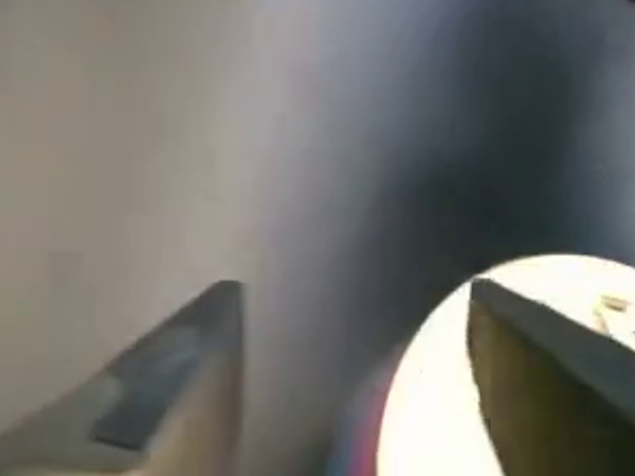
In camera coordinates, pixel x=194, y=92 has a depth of 17.2 cm.
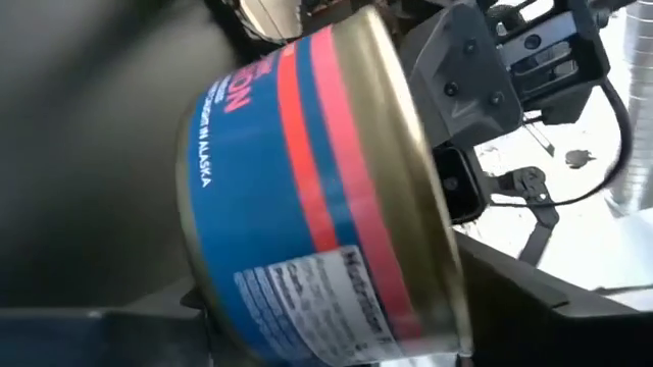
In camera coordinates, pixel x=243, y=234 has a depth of 6.4 cm.
